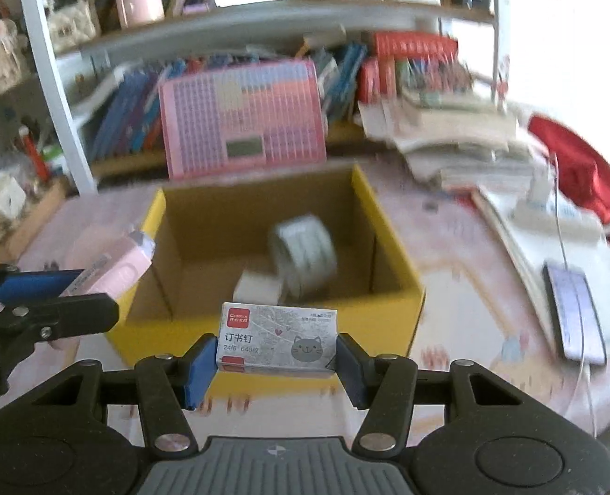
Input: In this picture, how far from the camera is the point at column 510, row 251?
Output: That's 16.9 in.
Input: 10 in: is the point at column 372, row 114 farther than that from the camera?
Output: Yes.
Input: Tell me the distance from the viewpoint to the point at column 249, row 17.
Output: Around 24.5 in.
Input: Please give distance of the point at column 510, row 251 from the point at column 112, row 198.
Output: Somewhere around 28.6 in.
